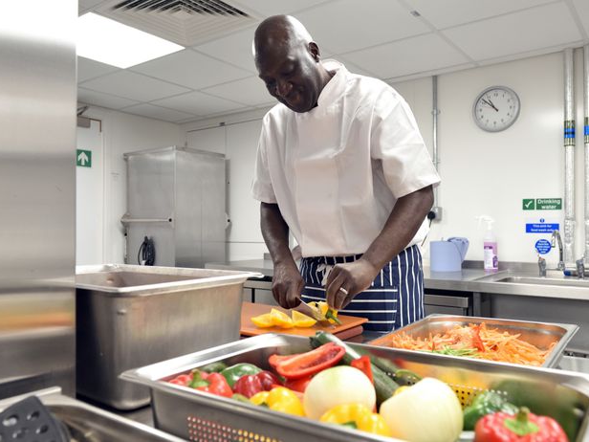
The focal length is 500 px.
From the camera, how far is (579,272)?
10.9 feet

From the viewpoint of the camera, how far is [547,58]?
3648 mm

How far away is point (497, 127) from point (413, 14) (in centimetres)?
134

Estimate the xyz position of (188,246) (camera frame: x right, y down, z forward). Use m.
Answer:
(-1.11, 0.27, 5.25)

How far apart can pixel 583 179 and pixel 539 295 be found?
3.99 ft

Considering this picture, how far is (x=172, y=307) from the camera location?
90 centimetres

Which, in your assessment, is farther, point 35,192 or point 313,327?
point 313,327

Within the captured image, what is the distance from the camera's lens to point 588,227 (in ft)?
11.3

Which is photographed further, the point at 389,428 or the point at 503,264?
the point at 503,264

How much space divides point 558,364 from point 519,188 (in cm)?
296

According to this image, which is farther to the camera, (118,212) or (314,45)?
(118,212)

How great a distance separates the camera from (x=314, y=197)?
1563mm

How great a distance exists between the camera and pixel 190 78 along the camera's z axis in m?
4.19

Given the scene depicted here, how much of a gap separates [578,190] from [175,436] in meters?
3.69

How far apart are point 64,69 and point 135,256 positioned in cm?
488

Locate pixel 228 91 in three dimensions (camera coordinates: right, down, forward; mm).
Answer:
(-612, -1193, 4580)

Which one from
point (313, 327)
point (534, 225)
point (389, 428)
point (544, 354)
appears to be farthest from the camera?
point (534, 225)

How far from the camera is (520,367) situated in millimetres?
677

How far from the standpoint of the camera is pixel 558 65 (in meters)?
3.61

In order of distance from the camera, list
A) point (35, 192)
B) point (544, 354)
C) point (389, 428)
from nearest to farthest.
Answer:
point (389, 428), point (35, 192), point (544, 354)

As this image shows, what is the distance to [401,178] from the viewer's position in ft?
4.65

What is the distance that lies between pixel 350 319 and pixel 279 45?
804mm

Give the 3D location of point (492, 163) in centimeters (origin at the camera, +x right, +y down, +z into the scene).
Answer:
(155, -45, 389)
